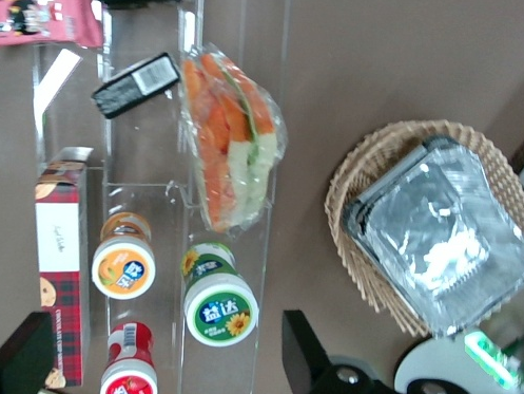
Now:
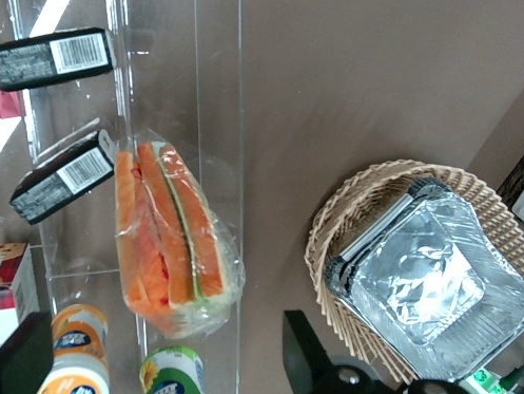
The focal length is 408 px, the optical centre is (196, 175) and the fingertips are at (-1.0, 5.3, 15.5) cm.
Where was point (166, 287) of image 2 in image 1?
[227, 134]
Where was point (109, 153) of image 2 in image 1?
[175, 63]
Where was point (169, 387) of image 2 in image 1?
[209, 263]
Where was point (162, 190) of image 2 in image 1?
[221, 79]
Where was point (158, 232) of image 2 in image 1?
[219, 102]
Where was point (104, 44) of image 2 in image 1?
out of view
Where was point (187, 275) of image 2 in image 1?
[244, 122]
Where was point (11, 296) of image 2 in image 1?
[75, 192]
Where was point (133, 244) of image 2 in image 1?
[198, 113]
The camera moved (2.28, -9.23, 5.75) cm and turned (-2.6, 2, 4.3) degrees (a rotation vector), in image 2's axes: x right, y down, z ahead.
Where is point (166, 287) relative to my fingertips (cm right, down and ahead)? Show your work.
In image 1: (227, 134)
Lens distortion: small
Corrected for the turn = (227, 134) rotated by (2.6, -2, -4.3) degrees = (209, 114)
Disparity in y = 114 − 287 = -173 px
Pixels from centre = 114 − 175 = -61 px
Depth = (focal length × move down − pixels from centre × move ahead) / disparity = (408 × (-9.23) − (-61) × 5.75) / (-173) = (-3765.84 − (-350.75)) / (-173) = -3415.09 / (-173) = 19.7 cm
Right of the camera = (x − centre x) × depth / focal length = (166 − 196) × 19.7 / 408 = -1.4 cm
Down from the camera = (y − centre y) × depth / focal length = (287 − 175) × 19.7 / 408 = 5.4 cm
Offset = (right, down, depth) − fingertips = (-1.4, 5.4, 19.7) − (-1.0, 5.3, 15.5) = (-0.4, 0.1, 4.2) cm
Between the fingers? no
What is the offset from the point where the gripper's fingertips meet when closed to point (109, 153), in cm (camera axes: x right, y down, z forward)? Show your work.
In image 1: (175, 63)
Lens distortion: small
Corrected for the turn = (175, 63) rotated by (2.6, -2, -4.3) degrees = (151, 45)
Disparity in y = 45 − 153 = -108 px
Pixels from centre = 45 − 175 = -130 px
Depth = (focal length × move down − pixels from centre × move ahead) / disparity = (408 × (-9.23) − (-130) × 5.75) / (-108) = (-3765.84 − (-747.5)) / (-108) = -3018.34 / (-108) = 27.9 cm
Right of the camera = (x − centre x) × depth / focal length = (109 − 196) × 27.9 / 408 = -5.9 cm
Down from the camera = (y − centre y) × depth / focal length = (153 − 175) × 27.9 / 408 = -1.5 cm
Offset = (right, down, depth) − fingertips = (-5.9, -1.5, 27.9) − (-1.0, 5.3, 15.5) = (-4.9, -6.8, 12.4) cm
Between the fingers? no
